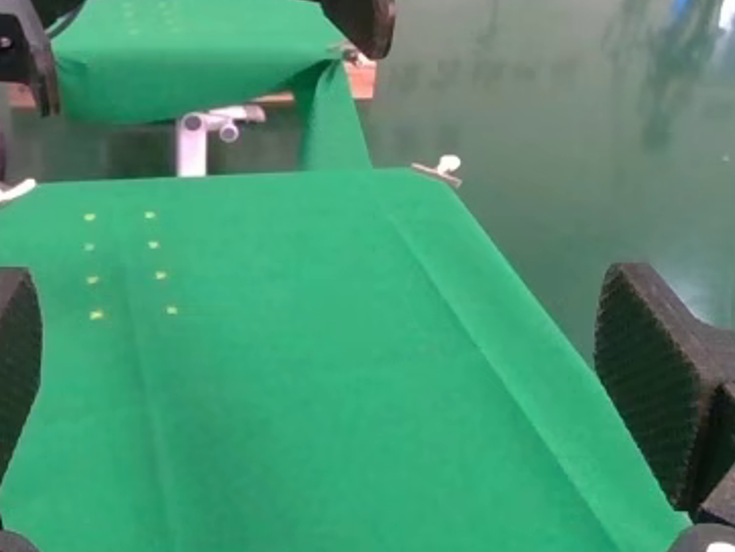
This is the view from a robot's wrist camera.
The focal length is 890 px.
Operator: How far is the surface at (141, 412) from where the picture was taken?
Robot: 75.2 cm
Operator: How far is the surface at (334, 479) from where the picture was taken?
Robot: 71.0 cm
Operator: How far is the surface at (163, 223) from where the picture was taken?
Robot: 99.5 cm
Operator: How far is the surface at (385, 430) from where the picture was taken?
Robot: 75.8 cm
